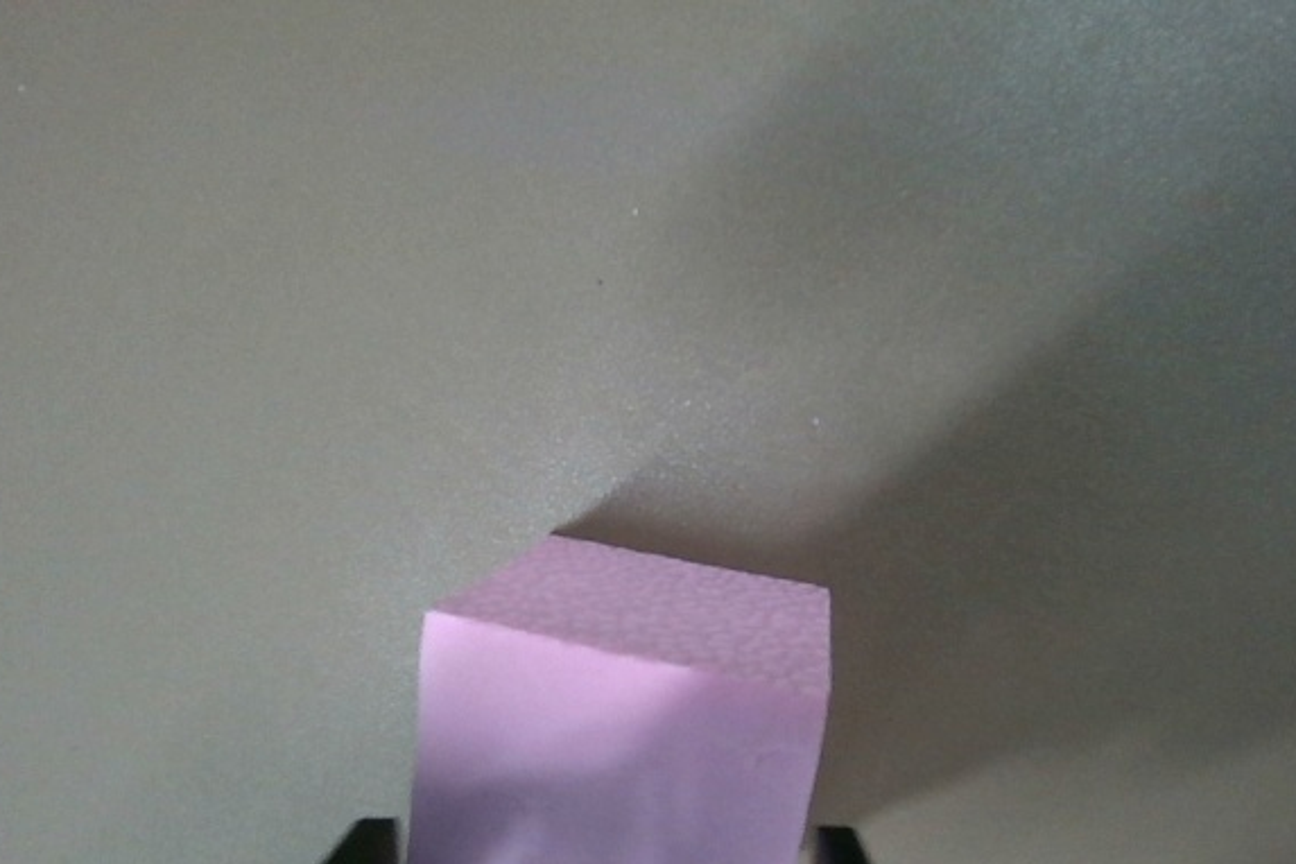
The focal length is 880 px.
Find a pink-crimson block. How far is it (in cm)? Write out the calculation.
Position in the image: (620, 722)
Edges: (416, 759), (800, 833)
Size in pixels = √((800 - 416)² + (833 - 759)²) = 391 px
Real size ≈ 5.9 cm
Distance from the camera = focal length × real size / size in pixels = 880 × 5.9 / 391 = 13.3 cm
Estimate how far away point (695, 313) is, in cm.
17.1
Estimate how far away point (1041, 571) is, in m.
0.169
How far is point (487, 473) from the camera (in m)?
0.185
